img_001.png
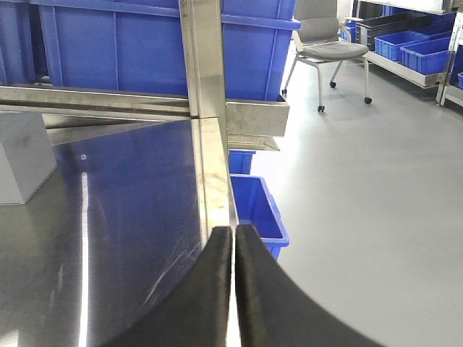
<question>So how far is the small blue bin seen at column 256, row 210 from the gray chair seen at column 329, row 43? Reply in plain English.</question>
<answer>roughly 7.5 ft</answer>
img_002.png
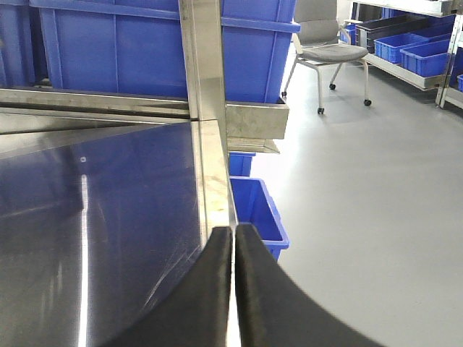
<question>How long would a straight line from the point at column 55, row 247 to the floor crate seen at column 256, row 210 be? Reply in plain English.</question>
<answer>Close to 3.1 ft.</answer>
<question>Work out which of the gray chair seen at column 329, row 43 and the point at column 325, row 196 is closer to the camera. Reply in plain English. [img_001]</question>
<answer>The point at column 325, row 196, by the look of it.</answer>
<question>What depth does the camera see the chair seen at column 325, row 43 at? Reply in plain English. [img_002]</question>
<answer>Around 10.6 ft.</answer>
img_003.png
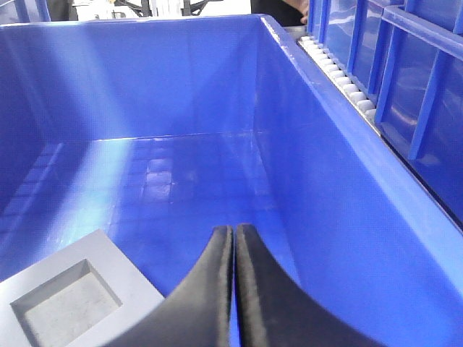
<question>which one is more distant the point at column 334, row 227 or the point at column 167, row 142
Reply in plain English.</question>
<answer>The point at column 167, row 142 is the farther one.</answer>
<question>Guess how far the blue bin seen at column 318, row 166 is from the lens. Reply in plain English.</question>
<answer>Approximately 0.9 ft.</answer>
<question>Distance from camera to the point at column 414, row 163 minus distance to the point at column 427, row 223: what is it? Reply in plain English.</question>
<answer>About 1.0 ft.</answer>
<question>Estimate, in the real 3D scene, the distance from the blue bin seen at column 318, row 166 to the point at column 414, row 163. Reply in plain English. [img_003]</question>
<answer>That's roughly 0.9 ft.</answer>
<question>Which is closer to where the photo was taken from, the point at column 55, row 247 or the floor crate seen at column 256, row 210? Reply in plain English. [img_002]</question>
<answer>Looks like the point at column 55, row 247.</answer>
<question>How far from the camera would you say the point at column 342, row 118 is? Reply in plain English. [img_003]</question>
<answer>Looks like 0.8 ft.</answer>
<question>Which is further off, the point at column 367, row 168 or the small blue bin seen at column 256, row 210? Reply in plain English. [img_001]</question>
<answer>That would be the point at column 367, row 168.</answer>
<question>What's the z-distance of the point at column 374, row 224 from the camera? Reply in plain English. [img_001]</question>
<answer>The depth is 5.2 ft.</answer>
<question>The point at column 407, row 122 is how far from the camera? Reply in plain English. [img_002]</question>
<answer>8.6 ft or so.</answer>
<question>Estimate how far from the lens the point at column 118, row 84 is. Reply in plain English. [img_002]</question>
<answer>Somewhere near 2.3 ft.</answer>
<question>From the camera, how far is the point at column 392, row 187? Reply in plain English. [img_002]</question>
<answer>6.1 ft from the camera.</answer>
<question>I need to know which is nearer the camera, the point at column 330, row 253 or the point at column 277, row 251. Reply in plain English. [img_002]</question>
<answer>The point at column 277, row 251 is nearer.</answer>
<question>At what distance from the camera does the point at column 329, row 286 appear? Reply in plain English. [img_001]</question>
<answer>Somewhere near 4.2 ft.</answer>
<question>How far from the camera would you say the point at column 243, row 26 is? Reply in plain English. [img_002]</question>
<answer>Somewhere near 2.2 ft.</answer>
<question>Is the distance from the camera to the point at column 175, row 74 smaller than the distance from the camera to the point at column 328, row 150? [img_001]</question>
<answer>yes</answer>
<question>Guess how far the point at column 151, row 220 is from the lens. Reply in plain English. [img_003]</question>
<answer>The depth is 1.3 ft.</answer>
